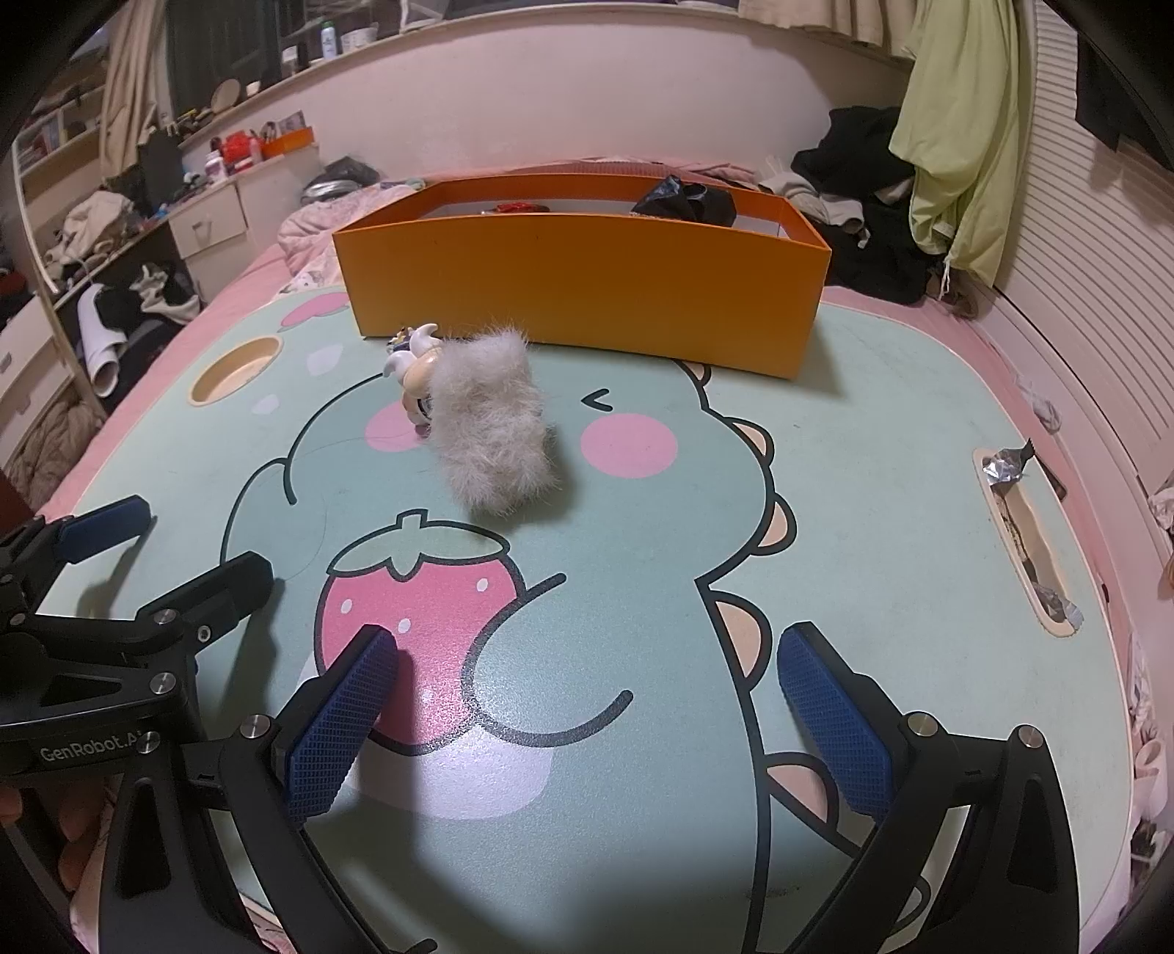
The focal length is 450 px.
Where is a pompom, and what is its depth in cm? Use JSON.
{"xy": [492, 434], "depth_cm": 12.7}
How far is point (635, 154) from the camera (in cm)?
100.7
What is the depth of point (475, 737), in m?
0.098
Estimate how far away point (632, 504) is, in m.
0.146
